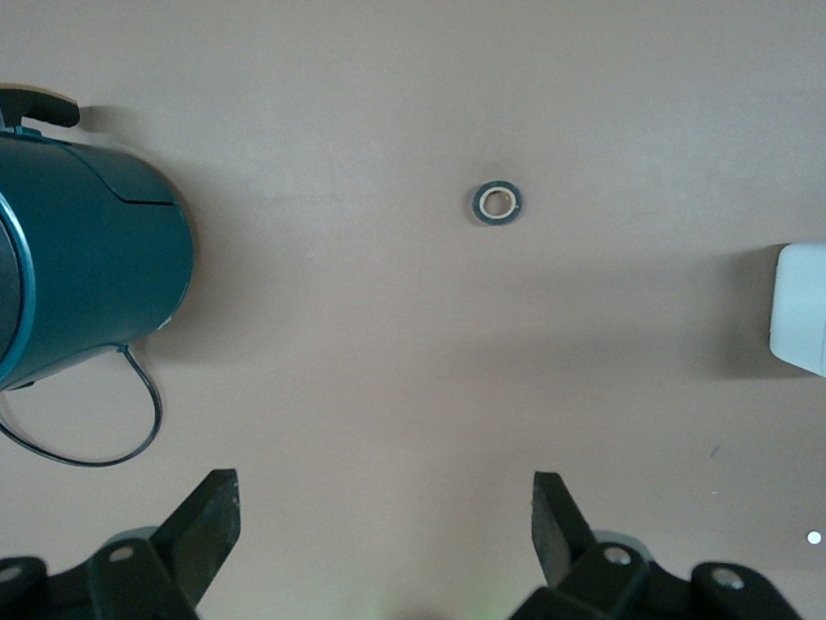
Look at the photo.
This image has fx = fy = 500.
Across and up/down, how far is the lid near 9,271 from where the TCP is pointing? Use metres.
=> left 0.279, up 0.076
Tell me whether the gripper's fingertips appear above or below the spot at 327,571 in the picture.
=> above
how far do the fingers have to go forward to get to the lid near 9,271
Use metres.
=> 0.194
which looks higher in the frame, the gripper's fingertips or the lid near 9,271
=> the lid near 9,271
